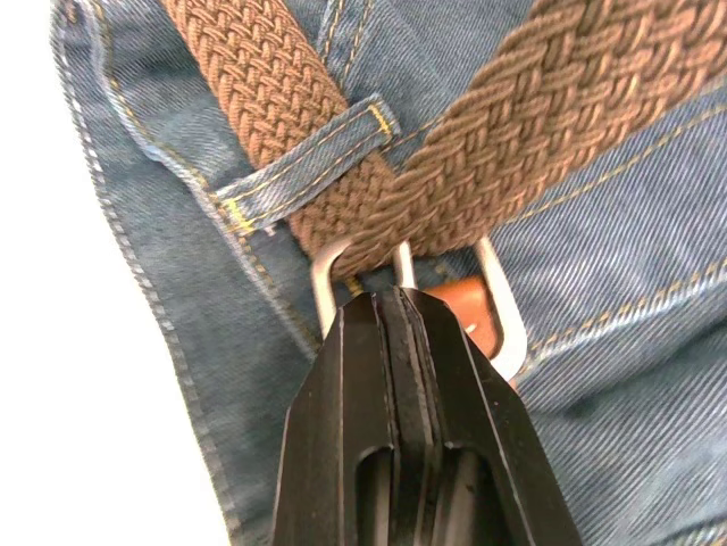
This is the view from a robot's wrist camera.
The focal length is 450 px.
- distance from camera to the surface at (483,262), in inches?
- 3.7 in.
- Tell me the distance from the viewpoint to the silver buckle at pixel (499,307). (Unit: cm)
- 9.0 cm.
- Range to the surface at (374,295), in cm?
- 8.0 cm.
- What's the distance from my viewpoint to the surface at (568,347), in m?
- 0.093 m.
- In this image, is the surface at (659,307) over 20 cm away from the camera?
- No.
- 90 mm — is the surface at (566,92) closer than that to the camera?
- Yes.
